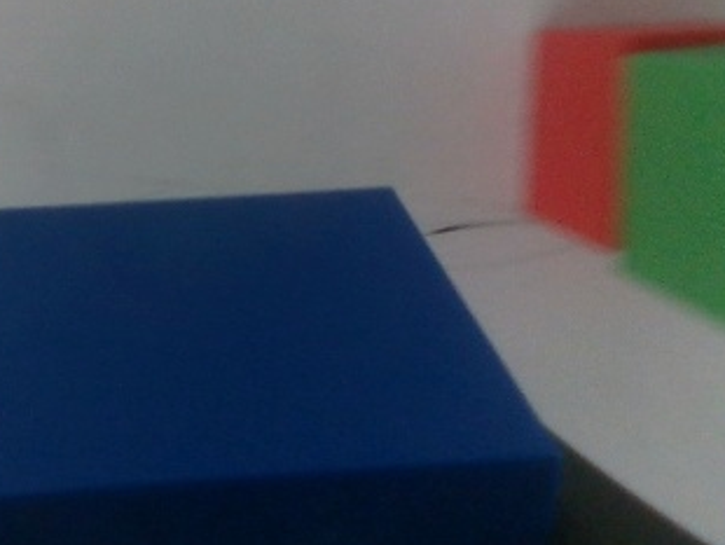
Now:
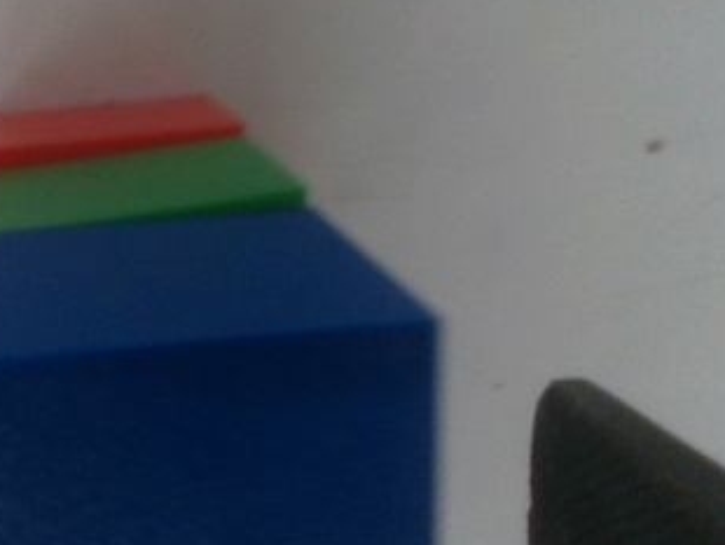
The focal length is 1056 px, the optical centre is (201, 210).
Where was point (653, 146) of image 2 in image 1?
out of view
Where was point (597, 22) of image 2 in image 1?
out of view
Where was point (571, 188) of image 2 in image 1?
out of view
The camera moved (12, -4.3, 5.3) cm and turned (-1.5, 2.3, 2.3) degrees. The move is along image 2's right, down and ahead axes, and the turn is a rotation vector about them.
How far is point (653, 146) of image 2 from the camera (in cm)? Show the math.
Same point in image 1: out of view, so can't triangulate
Depth by eye ~ 25.0 cm
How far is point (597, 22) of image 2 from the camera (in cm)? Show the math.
Same point in image 1: out of view, so can't triangulate
Depth by eye ~ 24.2 cm
